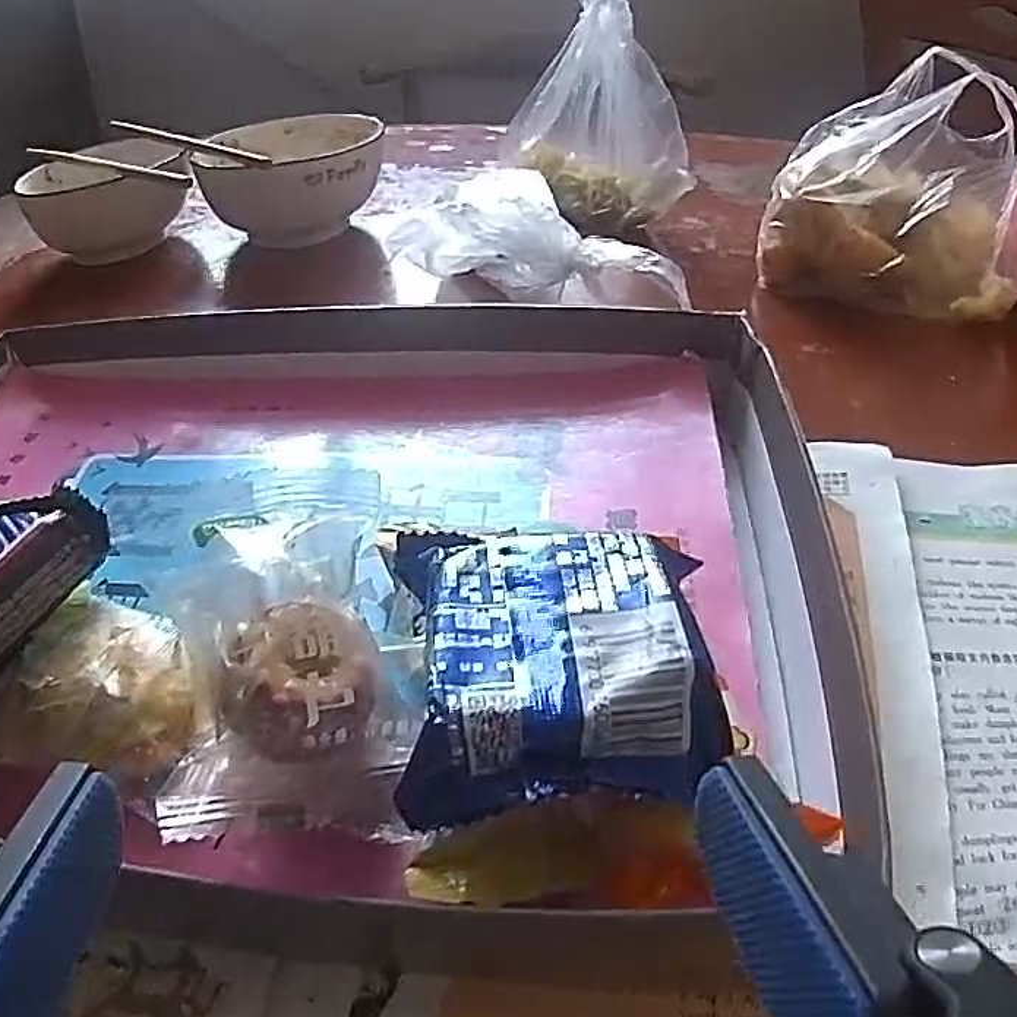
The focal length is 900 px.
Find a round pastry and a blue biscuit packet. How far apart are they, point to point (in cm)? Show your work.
Round pastry: pixel (297, 668), depth ≈ 16.4 cm
Blue biscuit packet: pixel (567, 660), depth ≈ 16.5 cm
Offset in the image plane ≈ 5.0 cm
Depth offset = 16.5 − 16.4 = 0.1 cm
Total distance = √(offset in the image plane² + depth offset²) = √(5.0² + 0.1²) = 5.0 cm
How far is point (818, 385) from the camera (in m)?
0.343
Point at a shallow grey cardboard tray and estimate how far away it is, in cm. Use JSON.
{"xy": [809, 687], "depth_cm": 20.3}
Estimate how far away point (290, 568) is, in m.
0.173
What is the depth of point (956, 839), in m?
0.183
